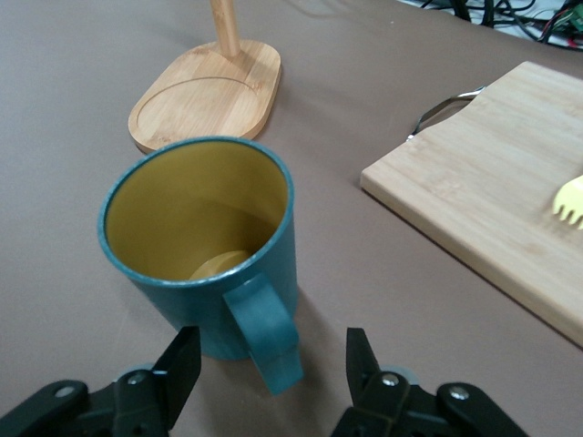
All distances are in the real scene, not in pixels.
The segment joining the point at column 58, row 165 and the point at column 99, row 52 has a length of 231 mm.
The z-distance from the camera to the point at column 99, row 52 is 467 mm.
The point at column 537, row 93 appears at a camera distance of 320 mm.
